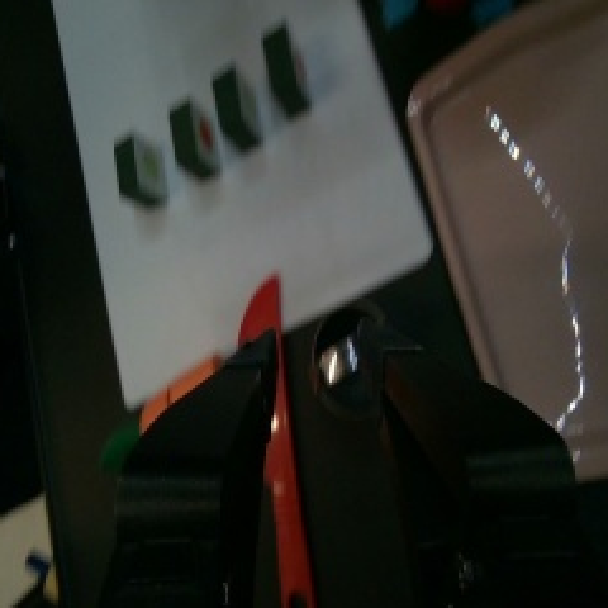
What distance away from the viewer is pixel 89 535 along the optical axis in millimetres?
348

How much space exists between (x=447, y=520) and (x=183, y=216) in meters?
0.280

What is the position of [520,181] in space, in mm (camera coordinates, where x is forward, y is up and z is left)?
(254, 59, -139)

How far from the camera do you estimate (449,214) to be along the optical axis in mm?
266

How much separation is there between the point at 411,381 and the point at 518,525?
0.033 meters

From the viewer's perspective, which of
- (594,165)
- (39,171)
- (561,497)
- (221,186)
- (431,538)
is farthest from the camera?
(39,171)

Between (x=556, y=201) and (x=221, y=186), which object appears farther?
(x=221, y=186)

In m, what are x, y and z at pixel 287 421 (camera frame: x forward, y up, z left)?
(0.292, -0.065, 0.012)

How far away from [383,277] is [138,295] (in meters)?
0.208

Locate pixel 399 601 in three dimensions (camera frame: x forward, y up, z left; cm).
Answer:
(26.7, -15.0, -6.4)

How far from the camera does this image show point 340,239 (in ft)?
0.942

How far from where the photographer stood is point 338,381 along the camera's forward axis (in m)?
0.282

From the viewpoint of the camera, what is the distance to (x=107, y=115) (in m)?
0.354

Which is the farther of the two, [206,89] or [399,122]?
[206,89]

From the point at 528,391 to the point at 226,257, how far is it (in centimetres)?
22.4

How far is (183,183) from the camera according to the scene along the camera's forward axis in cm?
32.8

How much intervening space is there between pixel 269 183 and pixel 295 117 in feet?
0.137

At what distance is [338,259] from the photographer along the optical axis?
0.287 meters

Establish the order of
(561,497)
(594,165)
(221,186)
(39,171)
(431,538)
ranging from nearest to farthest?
(561,497) → (431,538) → (594,165) → (221,186) → (39,171)

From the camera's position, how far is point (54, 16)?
1.246 ft

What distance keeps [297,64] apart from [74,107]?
0.227 metres

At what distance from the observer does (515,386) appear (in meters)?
0.251

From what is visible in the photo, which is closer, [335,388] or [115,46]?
[335,388]
